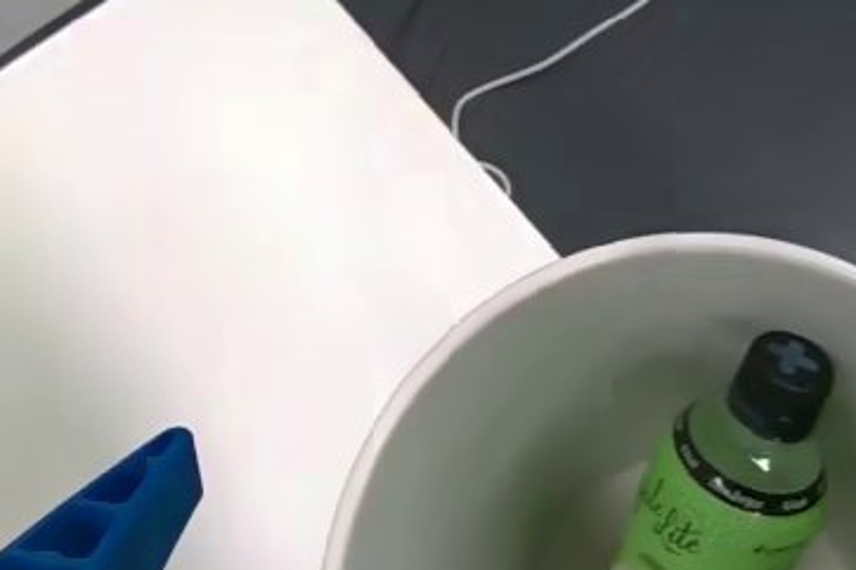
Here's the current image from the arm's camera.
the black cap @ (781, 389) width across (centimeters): 2.9
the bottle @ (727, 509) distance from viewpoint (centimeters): 30.8
